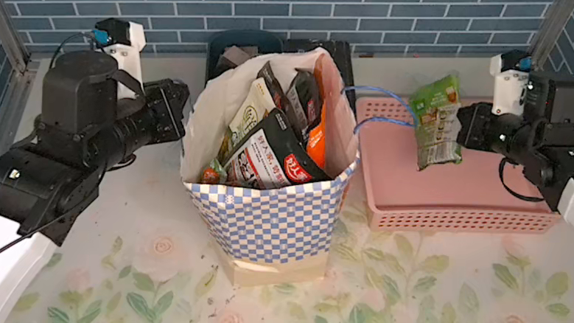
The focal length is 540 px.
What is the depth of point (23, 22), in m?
1.19
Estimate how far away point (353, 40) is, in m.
1.25
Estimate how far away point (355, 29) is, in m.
1.23
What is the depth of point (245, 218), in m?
0.75
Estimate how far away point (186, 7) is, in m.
1.17
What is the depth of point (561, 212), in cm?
59.3
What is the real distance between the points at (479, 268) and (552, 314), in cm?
12.6
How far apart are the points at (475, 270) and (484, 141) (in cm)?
28.4
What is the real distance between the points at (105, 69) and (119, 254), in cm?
53.3
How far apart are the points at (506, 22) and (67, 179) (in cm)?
105.9
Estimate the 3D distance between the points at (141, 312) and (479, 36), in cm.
93.2
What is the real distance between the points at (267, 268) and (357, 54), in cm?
61.5
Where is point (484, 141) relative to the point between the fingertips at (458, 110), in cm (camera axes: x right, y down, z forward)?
-0.1, 4.1, -10.2
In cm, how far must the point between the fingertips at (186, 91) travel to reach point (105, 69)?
20.2
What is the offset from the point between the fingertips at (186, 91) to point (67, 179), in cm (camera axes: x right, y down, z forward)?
-7.2, 8.1, -23.1
